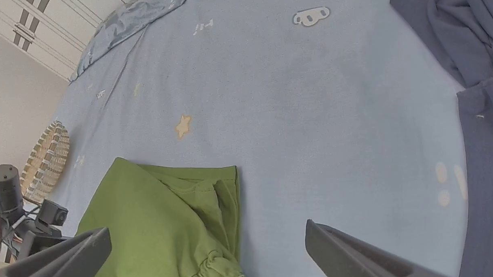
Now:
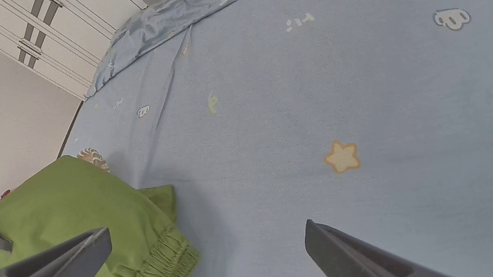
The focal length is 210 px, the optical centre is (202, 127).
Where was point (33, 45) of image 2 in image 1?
[28, 30]
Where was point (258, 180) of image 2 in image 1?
[139, 141]
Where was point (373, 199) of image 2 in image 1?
[188, 155]
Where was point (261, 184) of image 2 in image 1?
[140, 143]
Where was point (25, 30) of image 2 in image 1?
[20, 15]
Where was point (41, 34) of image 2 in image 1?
[35, 20]
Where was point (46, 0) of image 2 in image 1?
out of view
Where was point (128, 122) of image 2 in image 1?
[90, 102]
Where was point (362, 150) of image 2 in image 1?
[193, 121]
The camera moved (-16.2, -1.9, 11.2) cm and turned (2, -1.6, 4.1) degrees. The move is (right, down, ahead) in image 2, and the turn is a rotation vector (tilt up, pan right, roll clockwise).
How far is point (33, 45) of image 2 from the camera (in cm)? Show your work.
Match in image 1: (28, 30)
Lens distortion: too large to triangulate
Depth by eye ≈ 150.2 cm
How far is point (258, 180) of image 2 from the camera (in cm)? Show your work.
Match in image 1: (139, 141)
Lens distortion: small
Corrected for the turn = (139, 141) rotated by (-2, 1.6, -4.1) degrees = (147, 152)
Shift in x = 147 − 258 = -111 px
Pixels from centre = 147 − 202 = -55 px
Depth = (focal length × move right − pixels from centre × move ahead) ÷ shift = (210 × (-16.2) − (-55) × 11.2) ÷ (-111) = (-3402 − (-616)) ÷ (-111) = -2786 ÷ (-111) = 25.1 cm
